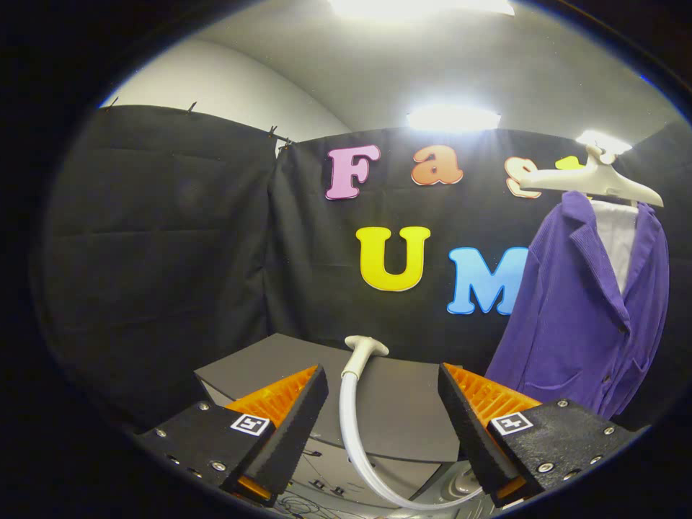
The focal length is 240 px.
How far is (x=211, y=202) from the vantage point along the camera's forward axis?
35.38 inches

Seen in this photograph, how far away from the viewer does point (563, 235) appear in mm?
261

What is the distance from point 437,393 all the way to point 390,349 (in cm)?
61.6

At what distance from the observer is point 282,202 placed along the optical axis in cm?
111.3

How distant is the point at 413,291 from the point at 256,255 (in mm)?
753

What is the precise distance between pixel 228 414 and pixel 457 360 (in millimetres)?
999

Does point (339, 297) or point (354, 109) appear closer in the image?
point (339, 297)

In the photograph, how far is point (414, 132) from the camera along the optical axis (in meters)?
0.955

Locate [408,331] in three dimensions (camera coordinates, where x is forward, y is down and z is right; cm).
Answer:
(92.4, 35.0, 25.6)

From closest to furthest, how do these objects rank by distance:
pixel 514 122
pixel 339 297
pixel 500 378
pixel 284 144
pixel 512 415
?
pixel 512 415
pixel 500 378
pixel 339 297
pixel 284 144
pixel 514 122

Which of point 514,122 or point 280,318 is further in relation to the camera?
point 514,122

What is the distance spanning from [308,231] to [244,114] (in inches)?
42.65

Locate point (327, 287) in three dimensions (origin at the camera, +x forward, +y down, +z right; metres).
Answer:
(1.028, 0.142, -0.083)

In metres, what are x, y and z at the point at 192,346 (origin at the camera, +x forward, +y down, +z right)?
(0.788, 0.404, -0.680)

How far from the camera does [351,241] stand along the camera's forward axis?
1030 mm

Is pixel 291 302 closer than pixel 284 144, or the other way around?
pixel 291 302

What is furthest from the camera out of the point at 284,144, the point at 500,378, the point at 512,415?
the point at 284,144

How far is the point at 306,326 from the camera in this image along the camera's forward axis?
1.048 m

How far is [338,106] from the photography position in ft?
7.309

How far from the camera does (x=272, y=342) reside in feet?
1.923

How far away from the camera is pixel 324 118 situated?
2.136 meters

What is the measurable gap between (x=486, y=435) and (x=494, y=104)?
10.293 ft

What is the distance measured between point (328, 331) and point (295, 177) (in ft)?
2.864
